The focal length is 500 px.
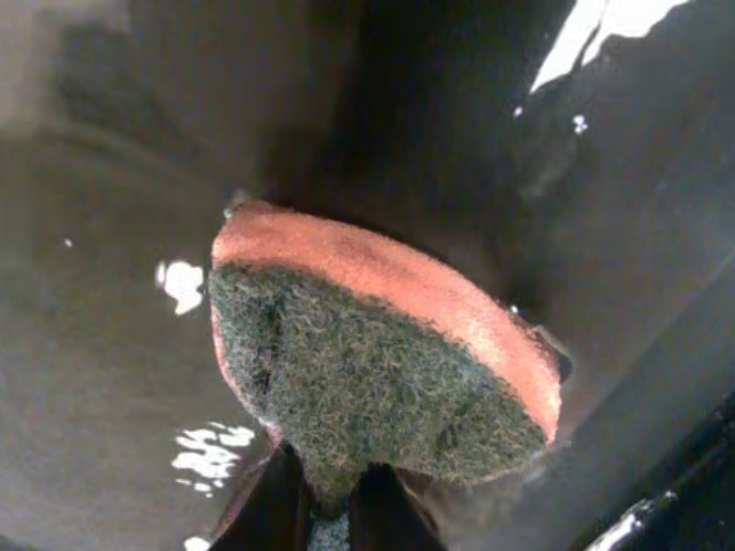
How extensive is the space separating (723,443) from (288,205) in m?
0.092

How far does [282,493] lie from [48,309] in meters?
0.066

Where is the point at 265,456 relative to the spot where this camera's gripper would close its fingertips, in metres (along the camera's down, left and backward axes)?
(0.005, 0.014, -0.012)

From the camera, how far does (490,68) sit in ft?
0.232

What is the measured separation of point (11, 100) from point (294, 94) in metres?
0.048

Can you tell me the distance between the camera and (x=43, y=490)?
0.123m

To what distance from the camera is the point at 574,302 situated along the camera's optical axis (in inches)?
3.28

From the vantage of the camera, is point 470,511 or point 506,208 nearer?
point 506,208

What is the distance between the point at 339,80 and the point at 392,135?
1.2cm

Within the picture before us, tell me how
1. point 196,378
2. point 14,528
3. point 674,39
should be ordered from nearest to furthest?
point 674,39 → point 196,378 → point 14,528

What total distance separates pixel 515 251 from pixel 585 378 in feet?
0.105

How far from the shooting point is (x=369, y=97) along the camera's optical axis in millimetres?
70

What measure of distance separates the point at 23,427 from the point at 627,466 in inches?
5.32

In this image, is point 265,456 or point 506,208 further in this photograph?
point 265,456

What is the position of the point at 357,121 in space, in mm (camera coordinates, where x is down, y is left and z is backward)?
(-22, 2, -72)

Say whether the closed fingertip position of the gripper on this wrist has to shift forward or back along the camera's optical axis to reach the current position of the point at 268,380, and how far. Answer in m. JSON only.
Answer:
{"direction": "back", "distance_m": 0.022}

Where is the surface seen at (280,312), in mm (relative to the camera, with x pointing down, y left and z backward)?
(5, 12, -69)

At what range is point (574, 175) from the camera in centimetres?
7.3

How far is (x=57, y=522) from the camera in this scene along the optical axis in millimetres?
129

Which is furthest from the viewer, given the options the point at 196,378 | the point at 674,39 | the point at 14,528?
the point at 14,528

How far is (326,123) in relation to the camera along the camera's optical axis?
7.3 centimetres

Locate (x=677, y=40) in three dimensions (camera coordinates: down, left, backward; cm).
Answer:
(-3.1, -4.0, -6.8)

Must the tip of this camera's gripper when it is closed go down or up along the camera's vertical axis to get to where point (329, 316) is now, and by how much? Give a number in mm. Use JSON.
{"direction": "up", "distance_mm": 28}

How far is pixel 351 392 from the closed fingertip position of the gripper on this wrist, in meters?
0.030

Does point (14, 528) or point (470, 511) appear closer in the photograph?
point (470, 511)

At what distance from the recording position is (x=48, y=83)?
7.6 cm

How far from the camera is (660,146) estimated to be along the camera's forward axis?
7.4 centimetres
